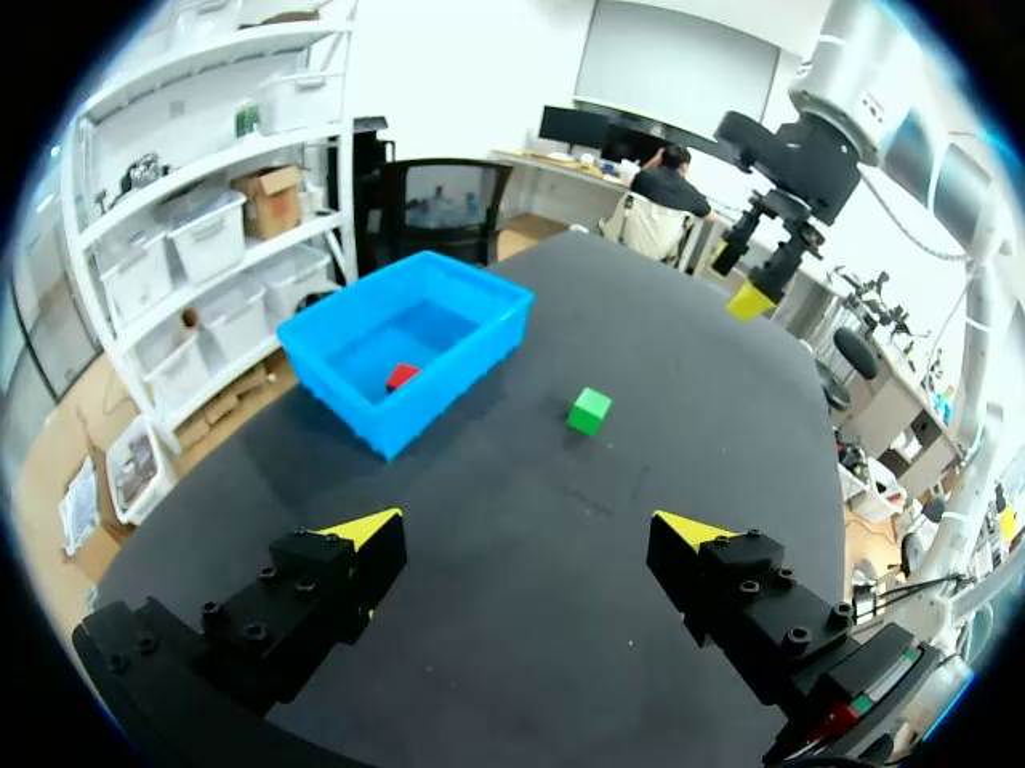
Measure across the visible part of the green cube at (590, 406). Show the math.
Physical size: about 3.9 cm
Edge pixels: (580, 429), (597, 393)
Size in pixels = sqrt((597 - 580)^2 + (429 - 393)^2) = 40 px
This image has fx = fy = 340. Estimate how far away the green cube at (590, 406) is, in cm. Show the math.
Depth = focal length * physical size / size in pixels = 340 * 3.9 / 40 = 33.1 cm
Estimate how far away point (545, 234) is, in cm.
281.5
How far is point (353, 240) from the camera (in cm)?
124.3
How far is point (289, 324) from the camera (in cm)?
26.6
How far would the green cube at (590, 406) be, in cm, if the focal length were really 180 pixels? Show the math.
Depth = focal length * physical size / size in pixels = 180 * 3.9 / 40 = 17.6 cm
